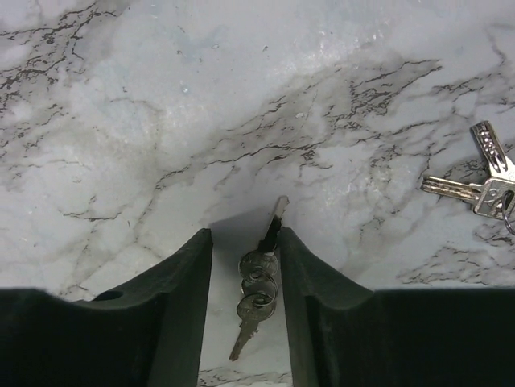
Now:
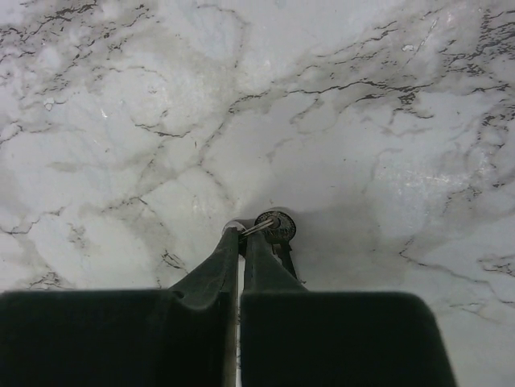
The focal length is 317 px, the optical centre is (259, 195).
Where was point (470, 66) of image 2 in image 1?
[350, 123]
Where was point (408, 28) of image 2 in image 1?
[296, 100]
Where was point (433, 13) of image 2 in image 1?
[312, 87]
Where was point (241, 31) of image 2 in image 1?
[154, 117]
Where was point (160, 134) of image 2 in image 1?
[91, 219]
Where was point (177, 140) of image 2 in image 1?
[109, 222]
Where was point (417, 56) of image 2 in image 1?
[308, 120]
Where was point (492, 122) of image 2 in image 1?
[378, 163]
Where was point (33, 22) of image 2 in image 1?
out of view
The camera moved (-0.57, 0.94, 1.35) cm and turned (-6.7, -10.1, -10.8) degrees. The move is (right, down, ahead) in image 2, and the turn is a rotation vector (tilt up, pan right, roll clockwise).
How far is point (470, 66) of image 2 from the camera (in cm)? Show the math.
Match in image 1: (350, 123)
Lens distortion: small
Corrected for the turn = (350, 123) rotated by (6.7, 10.1, 10.8) degrees = (436, 102)
Parallax in y = 102 - 66 = 36 px
Pixels from centre = 102 - 195 = -93 px
Depth = (focal length * move down - pixels from centre * move ahead) / parallax = (317 * 0.94 - (-93) * 1.35) / 36 = (297.98 - (-125.55)) / 36 = 423.53 / 36 = 11.8 cm
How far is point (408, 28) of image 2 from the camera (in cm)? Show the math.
Match in image 1: (296, 100)
Lens distortion: small
Corrected for the turn = (296, 100) rotated by (6.7, 10.1, 10.8) degrees = (380, 68)
Parallax in y = 68 - 28 = 40 px
Pixels from centre = 68 - 195 = -127 px
Depth = (focal length * move down - pixels from centre * move ahead) / parallax = (317 * 0.94 - (-127) * 1.35) / 40 = (297.98 - (-171.45)) / 40 = 469.43 / 40 = 11.7 cm
